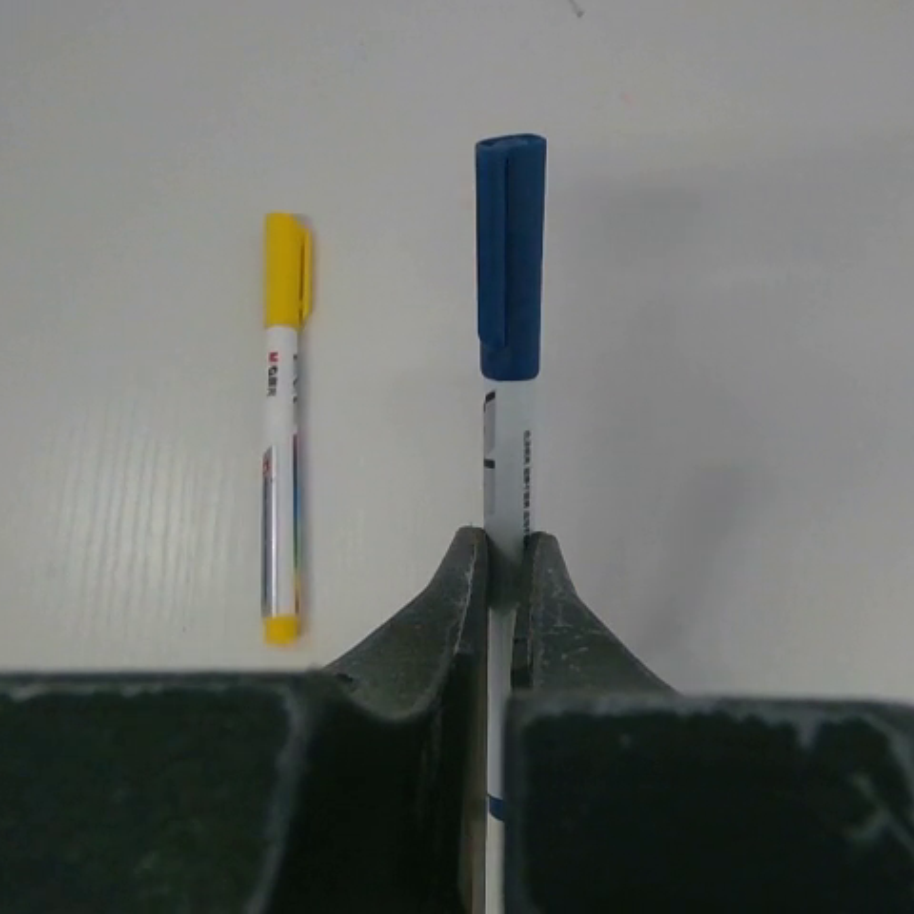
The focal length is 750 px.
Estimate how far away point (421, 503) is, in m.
0.236
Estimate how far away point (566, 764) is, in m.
0.033
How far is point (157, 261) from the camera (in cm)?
25.2
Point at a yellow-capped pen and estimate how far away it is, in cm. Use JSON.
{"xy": [288, 238], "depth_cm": 24.8}
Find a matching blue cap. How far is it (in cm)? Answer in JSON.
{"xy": [507, 160], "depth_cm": 11.9}
